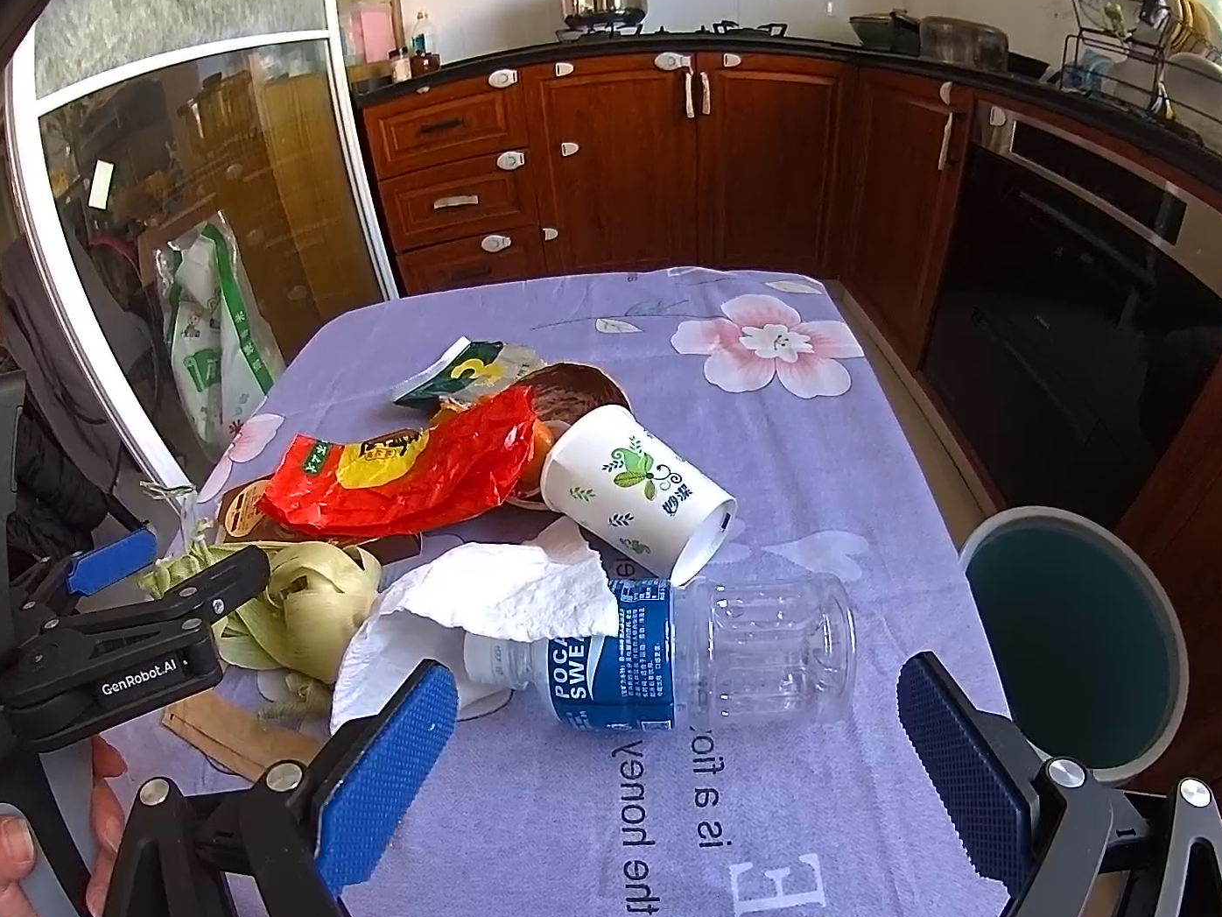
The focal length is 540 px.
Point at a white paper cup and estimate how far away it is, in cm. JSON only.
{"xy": [609, 474], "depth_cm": 25.0}
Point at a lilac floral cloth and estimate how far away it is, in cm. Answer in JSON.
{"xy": [565, 885], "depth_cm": 17.8}
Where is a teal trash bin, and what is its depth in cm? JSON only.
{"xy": [1086, 640], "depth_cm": 38.5}
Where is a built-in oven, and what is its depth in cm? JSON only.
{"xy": [1091, 296], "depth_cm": 51.6}
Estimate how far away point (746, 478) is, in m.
0.330
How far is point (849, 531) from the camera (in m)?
0.300
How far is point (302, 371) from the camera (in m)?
0.452
